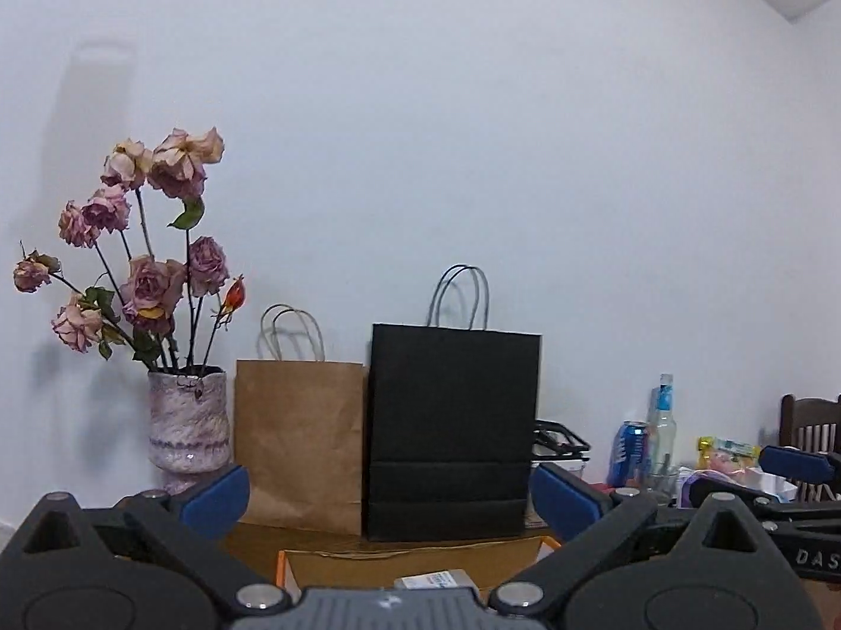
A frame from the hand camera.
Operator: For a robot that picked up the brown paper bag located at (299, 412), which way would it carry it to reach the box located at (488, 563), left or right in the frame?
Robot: right
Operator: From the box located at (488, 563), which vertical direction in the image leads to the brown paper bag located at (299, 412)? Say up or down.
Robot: up
